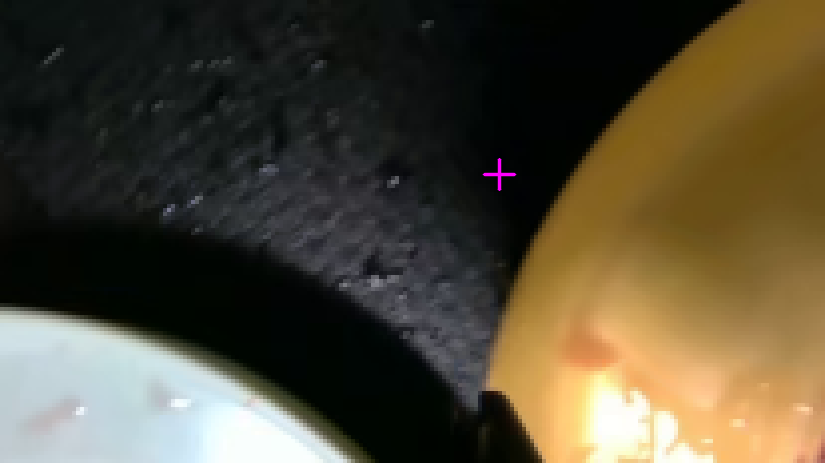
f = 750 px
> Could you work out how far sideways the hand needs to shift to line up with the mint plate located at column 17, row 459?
left 7.9 cm
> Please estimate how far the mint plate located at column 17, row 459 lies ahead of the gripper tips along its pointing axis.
3.0 cm
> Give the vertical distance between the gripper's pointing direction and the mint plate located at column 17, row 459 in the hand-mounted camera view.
down 3.2 cm
